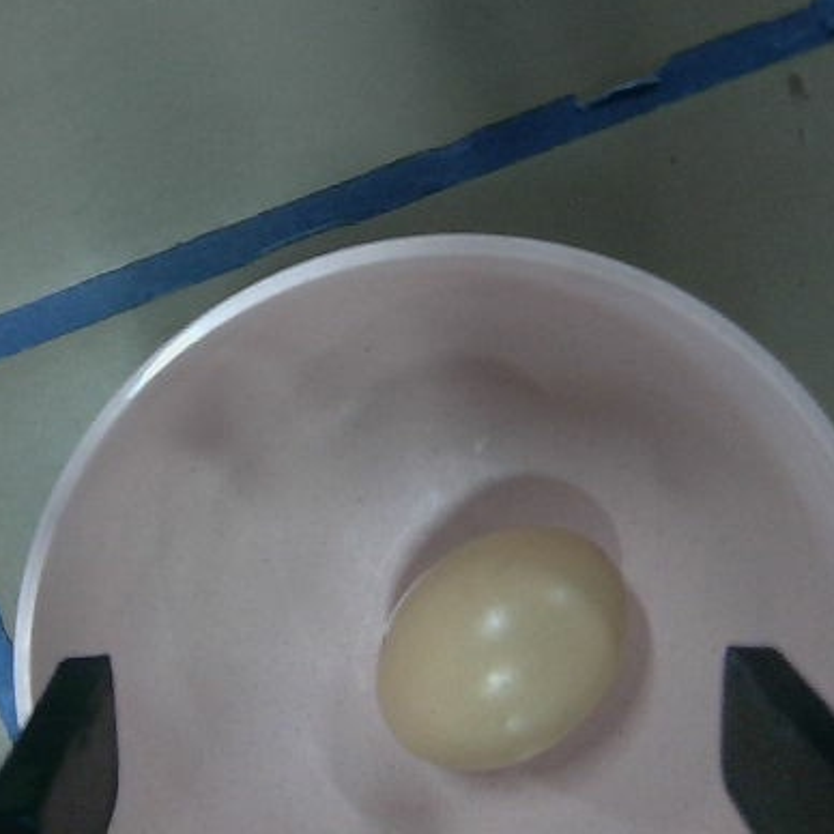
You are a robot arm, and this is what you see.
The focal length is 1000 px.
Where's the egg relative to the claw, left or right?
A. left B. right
B
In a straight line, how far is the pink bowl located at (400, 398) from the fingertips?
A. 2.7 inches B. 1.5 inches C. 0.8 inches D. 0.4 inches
A
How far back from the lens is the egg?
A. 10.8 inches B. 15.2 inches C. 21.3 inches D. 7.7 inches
D
